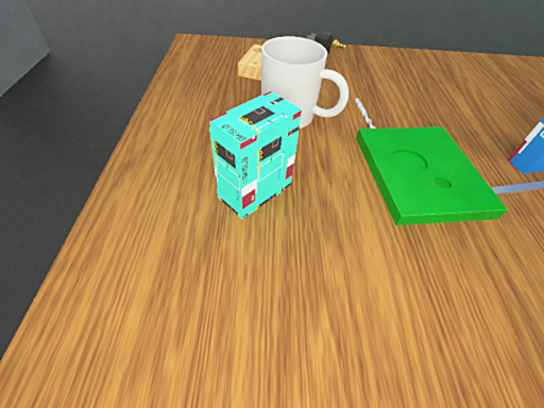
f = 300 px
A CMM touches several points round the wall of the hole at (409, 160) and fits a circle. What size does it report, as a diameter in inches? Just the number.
1.6
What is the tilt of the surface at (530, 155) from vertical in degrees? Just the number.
0
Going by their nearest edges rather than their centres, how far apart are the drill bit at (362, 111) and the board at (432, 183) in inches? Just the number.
0.4
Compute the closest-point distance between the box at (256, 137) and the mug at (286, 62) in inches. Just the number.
3.0
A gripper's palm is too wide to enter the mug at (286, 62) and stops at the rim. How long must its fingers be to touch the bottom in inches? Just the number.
3.2
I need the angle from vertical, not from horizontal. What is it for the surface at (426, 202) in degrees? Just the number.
90
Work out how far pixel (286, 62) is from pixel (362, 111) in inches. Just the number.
4.9
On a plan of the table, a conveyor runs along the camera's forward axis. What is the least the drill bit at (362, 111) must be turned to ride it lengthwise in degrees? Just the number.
12
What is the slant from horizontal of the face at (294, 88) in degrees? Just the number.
89
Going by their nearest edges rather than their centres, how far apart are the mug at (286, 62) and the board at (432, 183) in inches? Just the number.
1.2
